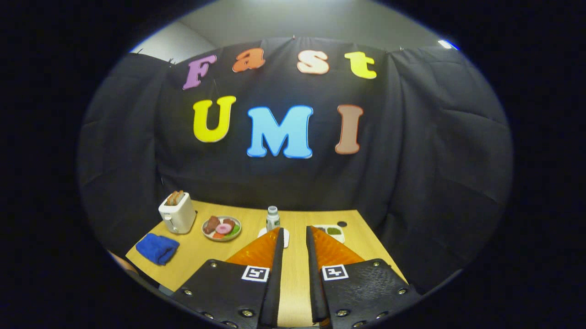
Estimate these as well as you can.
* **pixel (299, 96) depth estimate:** 68.1cm
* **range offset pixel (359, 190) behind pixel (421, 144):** 28.0cm
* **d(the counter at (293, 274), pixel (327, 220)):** 42.2cm
